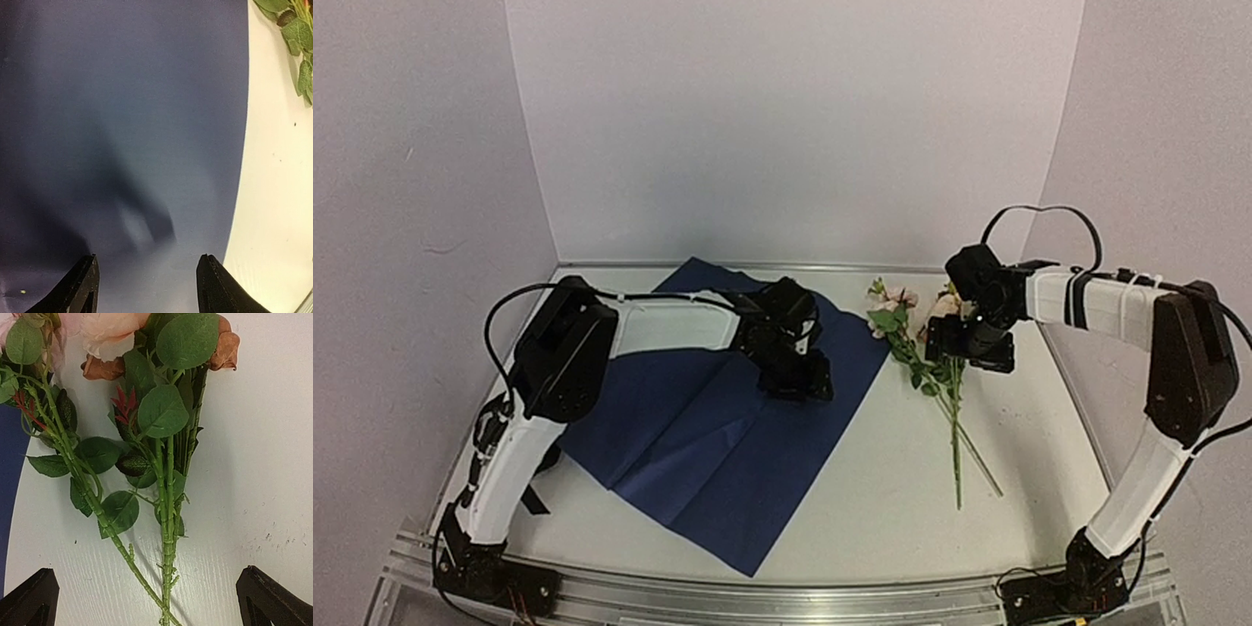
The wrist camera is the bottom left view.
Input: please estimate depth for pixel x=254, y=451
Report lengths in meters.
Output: 0.189 m.
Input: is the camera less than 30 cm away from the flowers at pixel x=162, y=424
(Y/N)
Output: Y.
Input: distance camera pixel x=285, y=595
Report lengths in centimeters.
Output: 6.5 cm.
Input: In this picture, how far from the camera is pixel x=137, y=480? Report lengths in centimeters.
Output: 18.4 cm.
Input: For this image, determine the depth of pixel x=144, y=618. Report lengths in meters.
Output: 0.187 m.
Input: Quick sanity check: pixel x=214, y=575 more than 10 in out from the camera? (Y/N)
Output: N.
